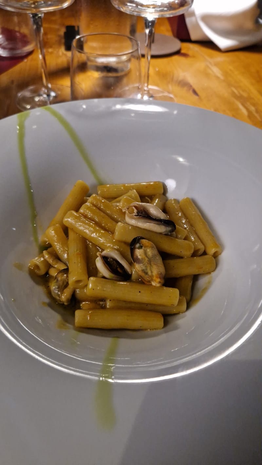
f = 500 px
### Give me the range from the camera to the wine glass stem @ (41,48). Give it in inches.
17.5 in.

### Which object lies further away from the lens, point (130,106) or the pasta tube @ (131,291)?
Point (130,106).

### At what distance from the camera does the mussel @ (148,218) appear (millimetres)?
308 mm.

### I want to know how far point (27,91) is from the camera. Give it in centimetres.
47.4 cm.

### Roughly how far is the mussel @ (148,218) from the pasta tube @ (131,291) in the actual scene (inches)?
1.8 in.

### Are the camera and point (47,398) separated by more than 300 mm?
No.

